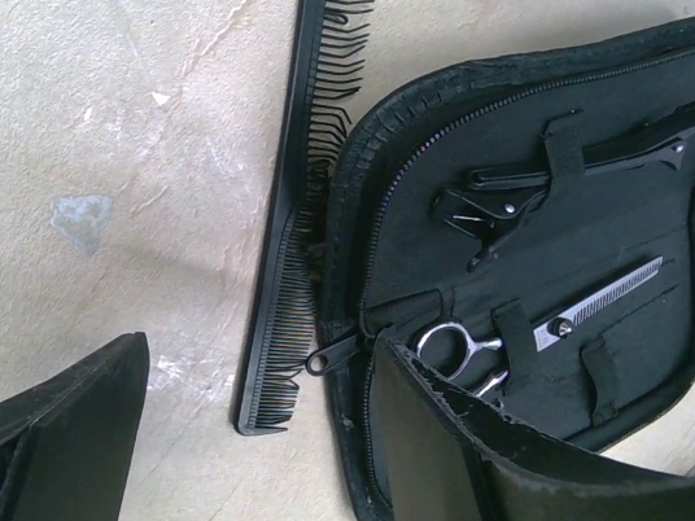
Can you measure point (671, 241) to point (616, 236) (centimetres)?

Just about 4.3 centimetres.

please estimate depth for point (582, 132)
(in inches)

7.8 inches from the camera.

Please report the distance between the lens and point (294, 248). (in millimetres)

Close to 187 millimetres.

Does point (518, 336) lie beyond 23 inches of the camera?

no

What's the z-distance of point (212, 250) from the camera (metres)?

That's 0.174 metres.

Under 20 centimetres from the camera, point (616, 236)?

no

